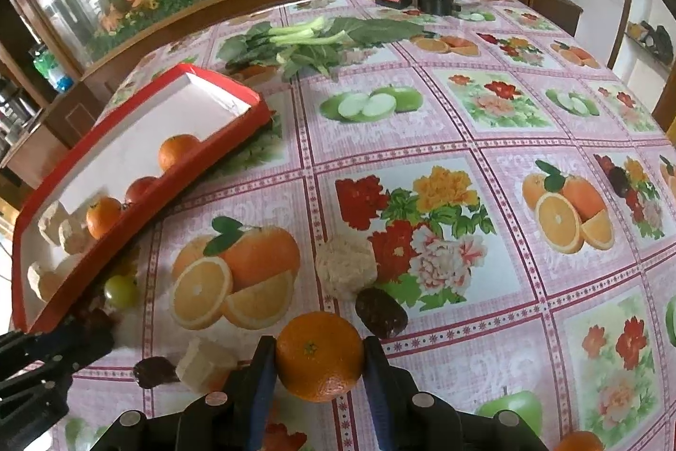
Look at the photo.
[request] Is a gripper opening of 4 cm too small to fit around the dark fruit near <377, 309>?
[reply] no
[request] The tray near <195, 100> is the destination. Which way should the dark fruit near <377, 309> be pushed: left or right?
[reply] left
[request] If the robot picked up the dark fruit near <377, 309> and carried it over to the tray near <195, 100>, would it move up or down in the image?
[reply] up
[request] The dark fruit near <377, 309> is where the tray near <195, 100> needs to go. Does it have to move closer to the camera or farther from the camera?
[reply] closer
